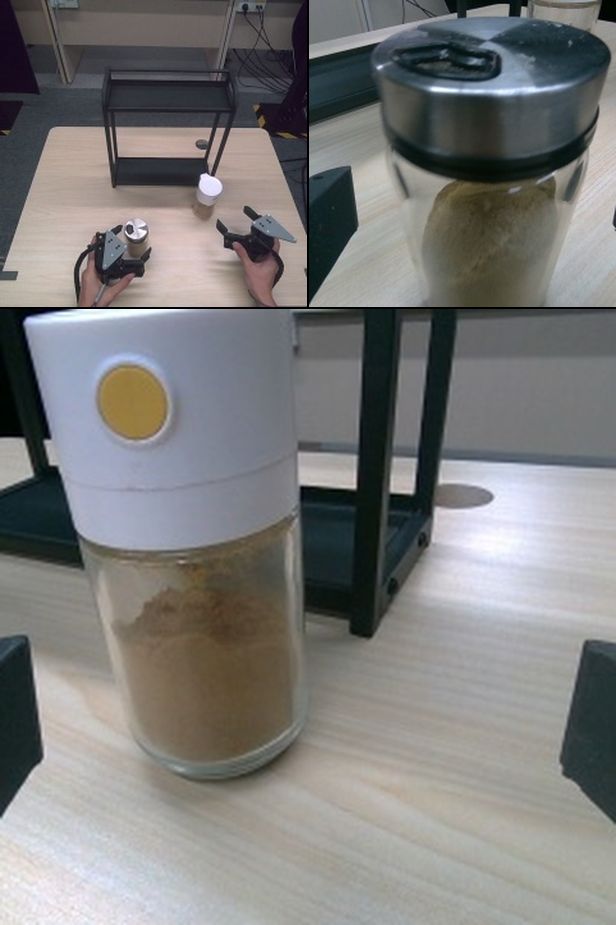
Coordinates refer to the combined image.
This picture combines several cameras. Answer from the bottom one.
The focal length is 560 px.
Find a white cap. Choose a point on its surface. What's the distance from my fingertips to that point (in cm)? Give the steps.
Where the fingertips would meet: pixel (289, 649), depth ≈ 11.2 cm
White cap: pixel (196, 454), depth ≈ 9.9 cm
Ahead = object depth - fingertip depth = 9.9 - 11.2 = -1.3 cm
Right of the fingertips ≈ -1.8 cm
Down from the fingertips ≈ -3.5 cm
Total distance = √(ahead² + right² + down²) = √((-1.3)² + (-1.8)² + (-3.5)²) = 4.1 cm
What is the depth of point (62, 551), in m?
0.252
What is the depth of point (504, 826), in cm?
12.6
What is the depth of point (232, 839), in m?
0.127
